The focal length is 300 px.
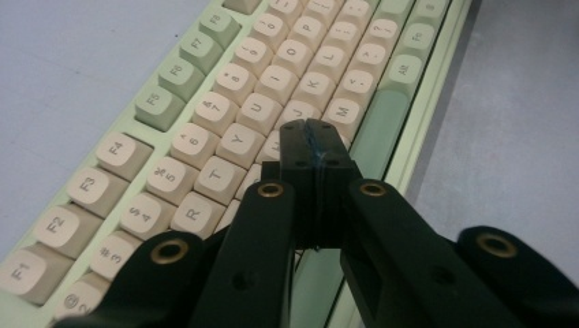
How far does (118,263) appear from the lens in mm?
114

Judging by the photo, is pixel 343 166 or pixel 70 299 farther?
pixel 70 299

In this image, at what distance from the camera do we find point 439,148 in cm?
15.8

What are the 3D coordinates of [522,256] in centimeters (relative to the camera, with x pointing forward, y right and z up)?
(5.9, 4.6, -1.8)

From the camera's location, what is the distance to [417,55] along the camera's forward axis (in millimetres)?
152

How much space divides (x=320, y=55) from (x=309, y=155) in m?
0.081

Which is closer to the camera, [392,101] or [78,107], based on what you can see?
[392,101]

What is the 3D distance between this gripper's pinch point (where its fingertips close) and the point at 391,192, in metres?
0.039

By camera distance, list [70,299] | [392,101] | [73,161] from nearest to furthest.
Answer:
[70,299] → [392,101] → [73,161]

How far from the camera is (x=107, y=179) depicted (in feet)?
0.411

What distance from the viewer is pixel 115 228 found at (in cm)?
12.1

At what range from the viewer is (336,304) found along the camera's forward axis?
0.113 metres

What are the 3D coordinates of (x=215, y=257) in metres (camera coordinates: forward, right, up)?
(0.068, -0.017, -0.021)

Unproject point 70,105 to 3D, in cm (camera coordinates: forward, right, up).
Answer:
(19.4, -14.5, 3.9)

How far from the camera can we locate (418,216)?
0.224 feet

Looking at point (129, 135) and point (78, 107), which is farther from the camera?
point (78, 107)

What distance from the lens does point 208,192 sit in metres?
0.127

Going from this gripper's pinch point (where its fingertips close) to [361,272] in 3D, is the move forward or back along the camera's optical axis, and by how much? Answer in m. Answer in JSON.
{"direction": "back", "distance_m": 0.032}

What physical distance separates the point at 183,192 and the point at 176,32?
143 millimetres

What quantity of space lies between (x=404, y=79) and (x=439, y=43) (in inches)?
1.55

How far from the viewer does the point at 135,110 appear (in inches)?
5.55

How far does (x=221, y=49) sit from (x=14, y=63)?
0.174m

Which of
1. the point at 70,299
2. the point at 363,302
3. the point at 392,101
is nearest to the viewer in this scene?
the point at 363,302

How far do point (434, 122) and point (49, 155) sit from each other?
229 millimetres

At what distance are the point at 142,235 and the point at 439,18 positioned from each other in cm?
18.2

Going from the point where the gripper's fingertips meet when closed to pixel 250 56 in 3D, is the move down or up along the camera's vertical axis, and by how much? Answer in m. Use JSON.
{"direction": "up", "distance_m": 0.050}

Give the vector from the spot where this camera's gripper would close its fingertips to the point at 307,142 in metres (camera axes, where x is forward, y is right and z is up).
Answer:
(-0.008, 0.001, 0.003)
